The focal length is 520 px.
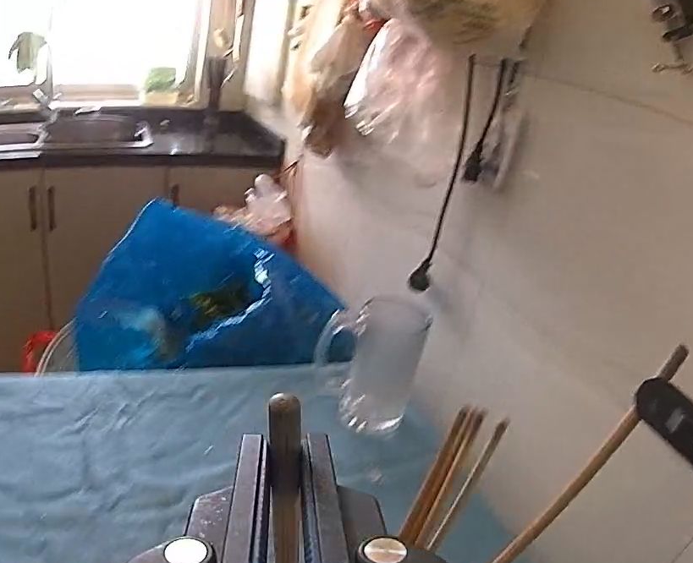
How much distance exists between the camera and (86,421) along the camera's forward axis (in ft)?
1.709

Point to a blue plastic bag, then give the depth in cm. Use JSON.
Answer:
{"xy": [189, 300], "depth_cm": 91.0}

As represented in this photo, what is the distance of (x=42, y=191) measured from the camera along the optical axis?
4.201 ft

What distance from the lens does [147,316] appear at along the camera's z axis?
838 millimetres

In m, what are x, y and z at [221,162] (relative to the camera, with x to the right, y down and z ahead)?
(-0.361, -0.352, 1.467)

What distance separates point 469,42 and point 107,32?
5.441 feet

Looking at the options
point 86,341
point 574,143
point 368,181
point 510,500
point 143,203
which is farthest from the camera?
point 143,203

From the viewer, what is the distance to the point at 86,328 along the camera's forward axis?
2.405 ft

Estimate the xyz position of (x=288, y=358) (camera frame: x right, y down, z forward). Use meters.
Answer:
(-0.089, 0.118, 0.786)

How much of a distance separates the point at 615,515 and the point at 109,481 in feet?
1.830

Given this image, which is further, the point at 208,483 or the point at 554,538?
the point at 554,538

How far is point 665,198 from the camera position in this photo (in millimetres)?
460

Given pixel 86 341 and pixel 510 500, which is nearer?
pixel 510 500

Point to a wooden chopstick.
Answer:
(287,554)

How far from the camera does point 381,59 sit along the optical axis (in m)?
0.715

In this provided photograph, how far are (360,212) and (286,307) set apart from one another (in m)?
0.369

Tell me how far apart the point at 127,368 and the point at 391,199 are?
56.1 centimetres

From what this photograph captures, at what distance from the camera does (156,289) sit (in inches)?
33.46

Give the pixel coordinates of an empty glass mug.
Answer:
(380,368)

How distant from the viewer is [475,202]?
2.457 ft
